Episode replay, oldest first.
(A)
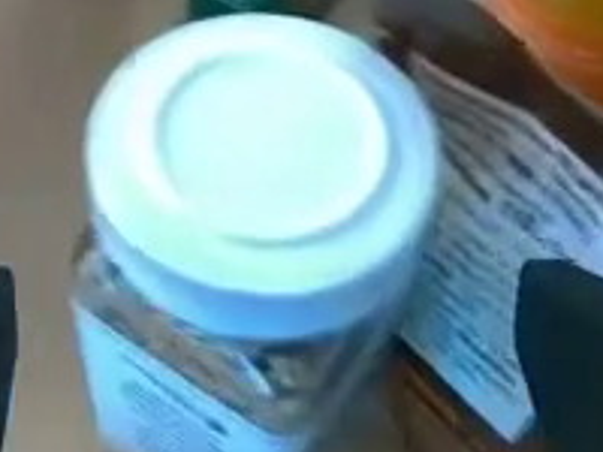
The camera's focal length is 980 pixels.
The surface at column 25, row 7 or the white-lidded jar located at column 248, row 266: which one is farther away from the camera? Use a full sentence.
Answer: Between the surface at column 25, row 7 and the white-lidded jar located at column 248, row 266, the one lying at greater depth is the surface at column 25, row 7.
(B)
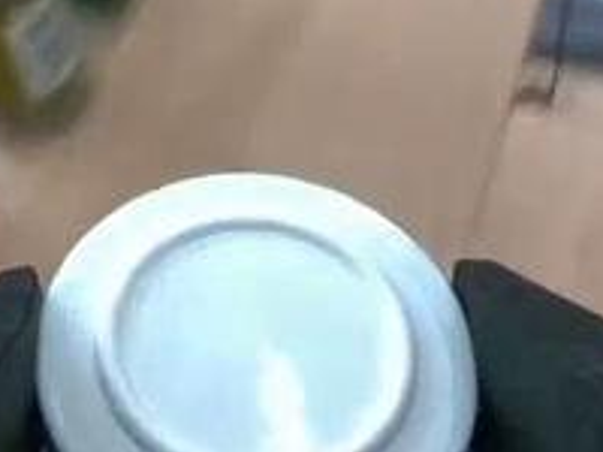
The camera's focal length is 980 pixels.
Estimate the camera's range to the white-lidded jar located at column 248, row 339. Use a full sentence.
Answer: The white-lidded jar located at column 248, row 339 lies at roughly 97 millimeters from the camera.
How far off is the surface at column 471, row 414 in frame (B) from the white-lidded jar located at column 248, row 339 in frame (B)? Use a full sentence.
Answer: The distance of the white-lidded jar located at column 248, row 339 in frame (B) from the surface at column 471, row 414 in frame (B) is about 22 millimeters.
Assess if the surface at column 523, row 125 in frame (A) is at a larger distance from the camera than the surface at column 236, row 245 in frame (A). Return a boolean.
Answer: true
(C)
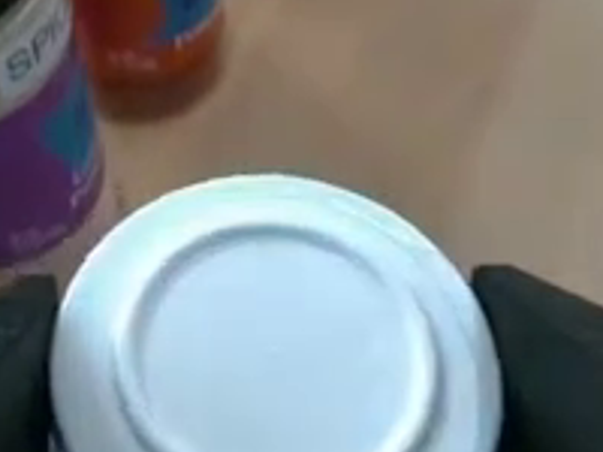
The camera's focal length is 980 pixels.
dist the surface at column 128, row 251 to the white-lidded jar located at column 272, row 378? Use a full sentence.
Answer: The actual distance between the surface at column 128, row 251 and the white-lidded jar located at column 272, row 378 is close to 19 millimeters.
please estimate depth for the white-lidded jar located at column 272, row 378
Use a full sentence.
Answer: The white-lidded jar located at column 272, row 378 sits 92 millimeters from the camera.
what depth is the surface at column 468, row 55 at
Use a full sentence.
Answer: In this image, the depth of the surface at column 468, row 55 is roughly 261 millimeters.
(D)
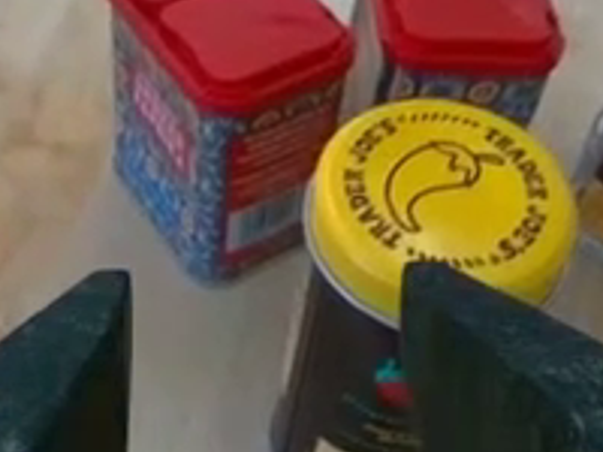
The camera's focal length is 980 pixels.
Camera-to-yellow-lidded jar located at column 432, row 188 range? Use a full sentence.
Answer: From the look of it, the yellow-lidded jar located at column 432, row 188 is 187 millimeters from the camera.
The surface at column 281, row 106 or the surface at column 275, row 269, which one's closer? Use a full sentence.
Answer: Between the surface at column 275, row 269 and the surface at column 281, row 106, the lens is nearest to the surface at column 281, row 106.
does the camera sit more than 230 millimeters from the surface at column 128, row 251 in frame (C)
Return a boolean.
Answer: false
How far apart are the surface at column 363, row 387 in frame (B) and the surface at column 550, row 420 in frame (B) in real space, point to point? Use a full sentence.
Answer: The segment joining the surface at column 363, row 387 in frame (B) and the surface at column 550, row 420 in frame (B) has a length of 18 millimeters.
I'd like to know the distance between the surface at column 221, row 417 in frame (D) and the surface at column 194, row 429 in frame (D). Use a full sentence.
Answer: The 3D distance between the surface at column 221, row 417 in frame (D) and the surface at column 194, row 429 in frame (D) comes to 8 millimeters.
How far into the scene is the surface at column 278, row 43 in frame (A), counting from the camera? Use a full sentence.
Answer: From where the picture was taken, the surface at column 278, row 43 in frame (A) is about 134 millimeters away.
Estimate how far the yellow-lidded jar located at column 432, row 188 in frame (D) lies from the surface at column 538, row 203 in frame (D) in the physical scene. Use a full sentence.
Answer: The surface at column 538, row 203 in frame (D) and the yellow-lidded jar located at column 432, row 188 in frame (D) sit about 19 millimeters from each other.
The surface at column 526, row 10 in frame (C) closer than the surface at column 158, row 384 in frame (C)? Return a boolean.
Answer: false
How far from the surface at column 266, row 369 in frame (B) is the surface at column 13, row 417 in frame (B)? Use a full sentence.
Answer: The distance from the surface at column 13, row 417 in frame (B) to the surface at column 266, row 369 in frame (B) is 30 millimeters.
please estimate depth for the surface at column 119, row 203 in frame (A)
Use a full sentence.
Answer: The photo places the surface at column 119, row 203 in frame (A) at a depth of 119 millimeters.
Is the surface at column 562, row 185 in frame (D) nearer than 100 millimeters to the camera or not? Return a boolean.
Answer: false
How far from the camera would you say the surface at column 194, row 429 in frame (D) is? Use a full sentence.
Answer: The range from the camera to the surface at column 194, row 429 in frame (D) is 269 millimeters.
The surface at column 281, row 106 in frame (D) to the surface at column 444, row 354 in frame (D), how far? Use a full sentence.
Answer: The surface at column 281, row 106 in frame (D) and the surface at column 444, row 354 in frame (D) sit about 160 millimeters from each other.
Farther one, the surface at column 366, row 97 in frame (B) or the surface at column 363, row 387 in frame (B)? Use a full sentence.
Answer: Depth comparison of the surface at column 366, row 97 in frame (B) and the surface at column 363, row 387 in frame (B): the farther is the surface at column 366, row 97 in frame (B).
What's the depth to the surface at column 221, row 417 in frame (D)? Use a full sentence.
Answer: The z-distance from the camera to the surface at column 221, row 417 in frame (D) is 272 millimeters.
